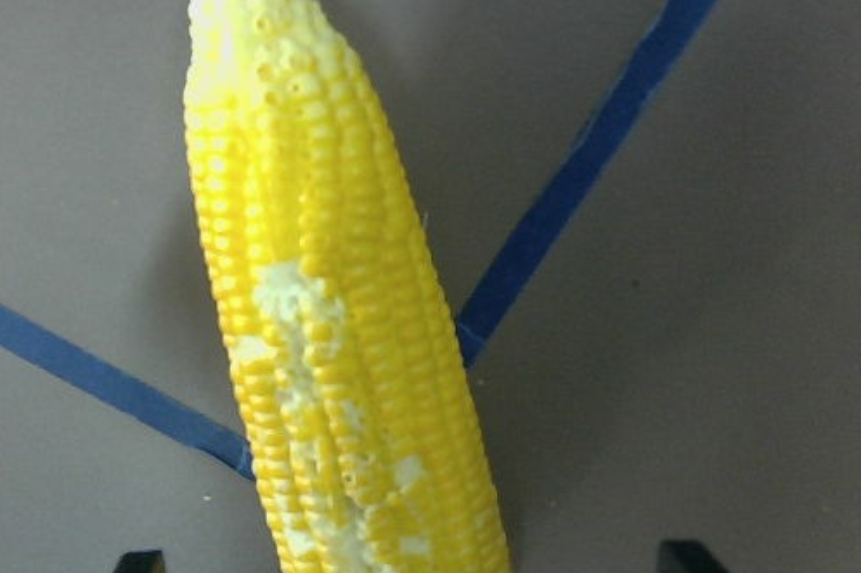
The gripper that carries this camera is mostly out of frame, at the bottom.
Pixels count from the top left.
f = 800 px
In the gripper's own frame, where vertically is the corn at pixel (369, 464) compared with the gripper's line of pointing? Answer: It's 2.0 cm up.
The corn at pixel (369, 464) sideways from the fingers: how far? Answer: Roughly 0.7 cm left.
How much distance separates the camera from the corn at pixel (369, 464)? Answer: Somewhere near 16.0 cm.
